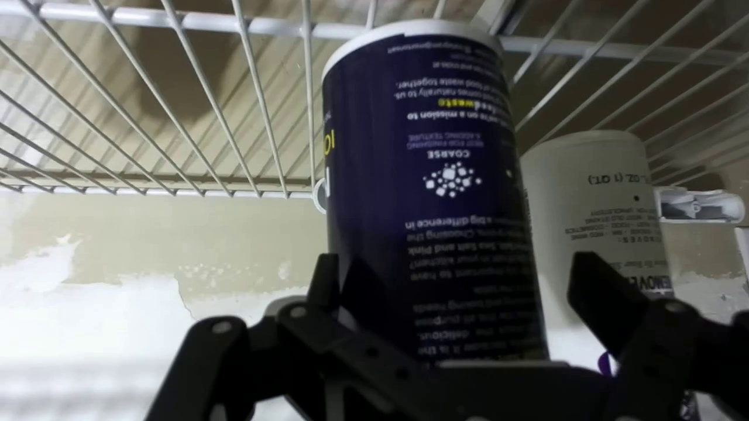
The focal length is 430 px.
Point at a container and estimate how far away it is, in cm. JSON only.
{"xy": [430, 238], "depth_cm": 13.8}
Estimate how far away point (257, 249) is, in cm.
42.3
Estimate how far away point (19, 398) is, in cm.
36.4
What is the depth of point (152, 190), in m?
0.42
